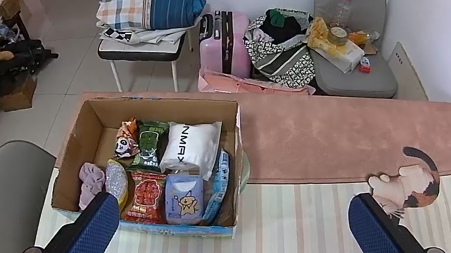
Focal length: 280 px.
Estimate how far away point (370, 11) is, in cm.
117.1
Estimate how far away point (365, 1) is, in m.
1.145
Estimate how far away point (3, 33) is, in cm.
142.2
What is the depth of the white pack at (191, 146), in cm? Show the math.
Real span ~ 10.0 cm
Edge pixels: (168, 142), (217, 151)
Span in pixels = sqrt((217 - 168)**2 + (151 - 142)**2) = 50 px
Depth = focal length * real span / span in pixels = 280 * 10.0 / 50 = 56.0 cm
